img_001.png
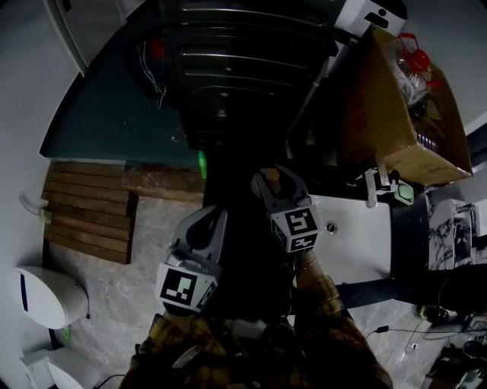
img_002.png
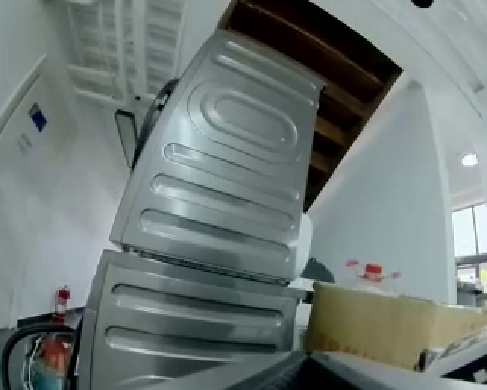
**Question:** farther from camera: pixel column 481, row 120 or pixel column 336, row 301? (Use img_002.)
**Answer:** Pixel column 481, row 120

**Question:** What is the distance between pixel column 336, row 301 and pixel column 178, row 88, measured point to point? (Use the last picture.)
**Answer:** 86.1cm

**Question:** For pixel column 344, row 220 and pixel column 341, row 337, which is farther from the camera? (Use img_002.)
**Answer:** Pixel column 344, row 220

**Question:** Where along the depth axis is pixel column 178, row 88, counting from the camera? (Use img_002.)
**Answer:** 69.0cm

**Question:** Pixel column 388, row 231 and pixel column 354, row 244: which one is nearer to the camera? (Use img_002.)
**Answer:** Pixel column 388, row 231

